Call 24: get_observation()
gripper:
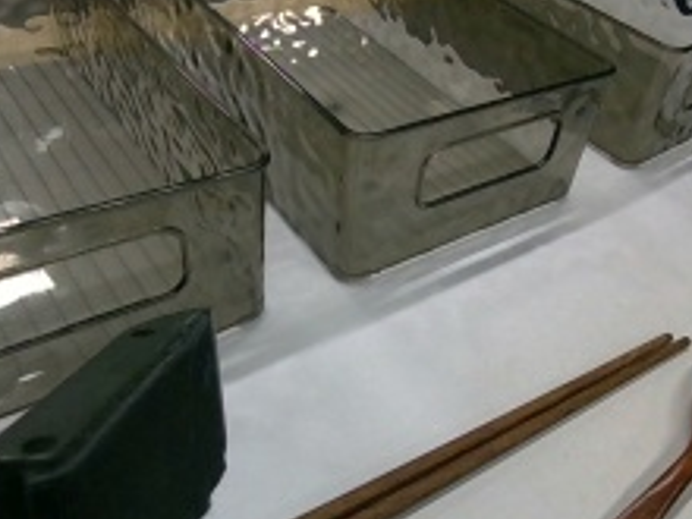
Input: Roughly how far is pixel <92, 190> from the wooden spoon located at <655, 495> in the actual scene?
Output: About 27.9 centimeters apart.
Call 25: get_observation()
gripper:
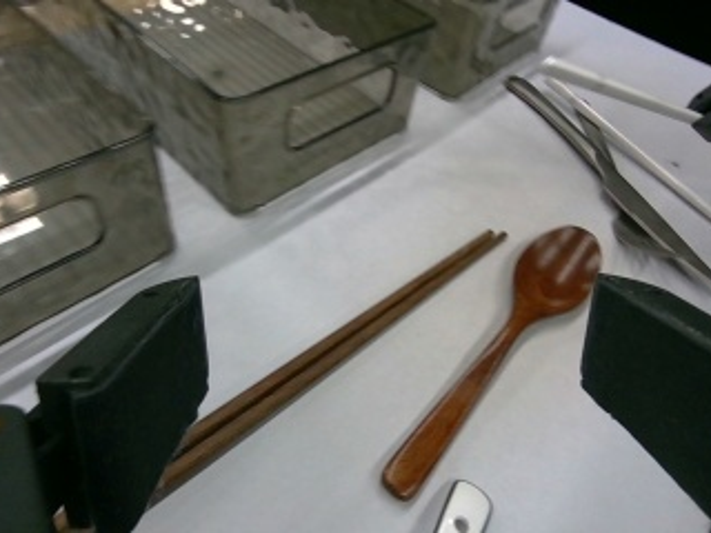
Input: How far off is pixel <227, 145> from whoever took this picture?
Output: I'd estimate 23.6 centimeters.
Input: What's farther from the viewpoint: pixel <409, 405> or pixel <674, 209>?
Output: Looks like pixel <674, 209>.
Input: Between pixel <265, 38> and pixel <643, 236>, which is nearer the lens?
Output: Pixel <643, 236>, it seems.
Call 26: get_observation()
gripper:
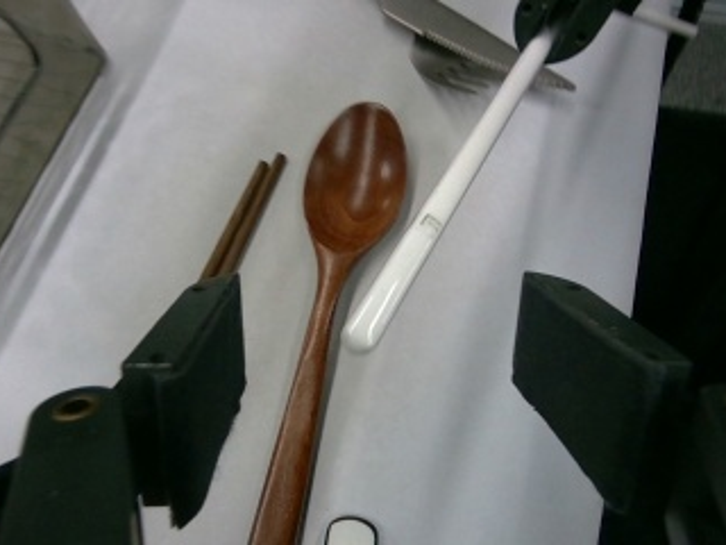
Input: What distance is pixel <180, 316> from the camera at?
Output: Looks like 8.2 centimeters.
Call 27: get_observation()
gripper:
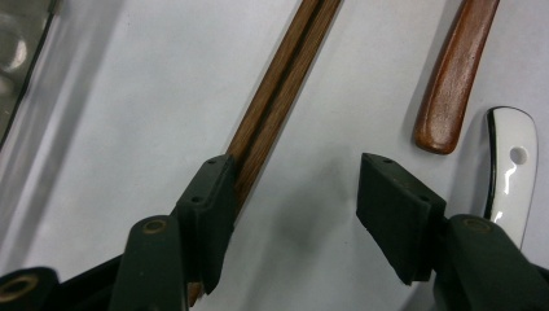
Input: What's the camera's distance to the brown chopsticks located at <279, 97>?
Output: Approximately 11.1 centimeters.
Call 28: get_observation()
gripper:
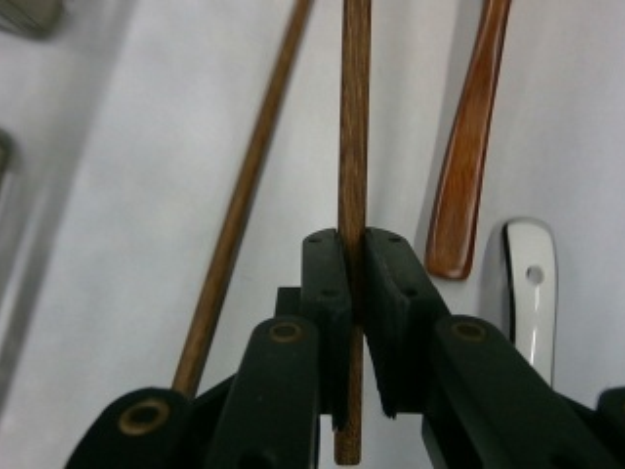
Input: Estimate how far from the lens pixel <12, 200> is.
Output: Close to 15.2 centimeters.
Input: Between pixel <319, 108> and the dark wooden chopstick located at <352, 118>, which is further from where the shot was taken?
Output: Pixel <319, 108> is the farther one.
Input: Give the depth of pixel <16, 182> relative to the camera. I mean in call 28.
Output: 15.3 centimeters.
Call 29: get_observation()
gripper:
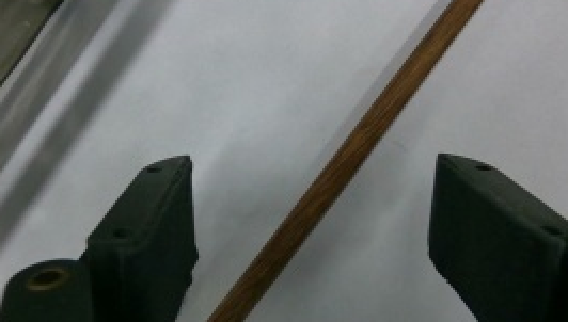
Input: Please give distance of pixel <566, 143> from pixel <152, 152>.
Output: roughly 10.9 centimeters
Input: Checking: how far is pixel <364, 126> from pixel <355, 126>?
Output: roughly 0.2 centimeters
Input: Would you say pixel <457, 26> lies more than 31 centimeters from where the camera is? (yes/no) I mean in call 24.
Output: Yes.
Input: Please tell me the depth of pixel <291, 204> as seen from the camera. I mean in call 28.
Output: The depth is 15.1 centimeters.
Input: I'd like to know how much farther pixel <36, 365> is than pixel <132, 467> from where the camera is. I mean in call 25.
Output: Pixel <36, 365> is farther by 13.9 centimeters.
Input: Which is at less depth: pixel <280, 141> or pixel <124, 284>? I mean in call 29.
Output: I'd say pixel <124, 284>.
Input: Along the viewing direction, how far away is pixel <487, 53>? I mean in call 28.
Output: Maybe 14.5 centimeters.
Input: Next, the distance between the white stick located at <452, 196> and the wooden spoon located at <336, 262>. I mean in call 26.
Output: I'd say 7.3 centimeters.
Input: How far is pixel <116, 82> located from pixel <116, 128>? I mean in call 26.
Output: Roughly 2.7 centimeters in a straight line.
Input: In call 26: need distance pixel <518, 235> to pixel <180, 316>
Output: ~15.5 centimeters
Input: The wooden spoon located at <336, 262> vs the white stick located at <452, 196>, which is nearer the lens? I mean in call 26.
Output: Should be the white stick.
